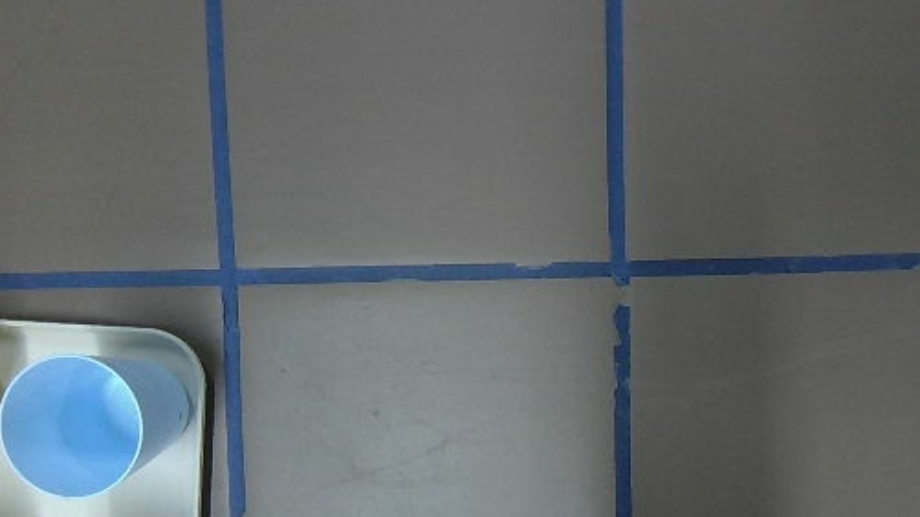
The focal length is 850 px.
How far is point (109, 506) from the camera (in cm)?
53.2
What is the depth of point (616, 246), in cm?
51.8
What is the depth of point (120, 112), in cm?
51.6
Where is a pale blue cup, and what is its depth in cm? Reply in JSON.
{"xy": [85, 422], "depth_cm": 50.1}
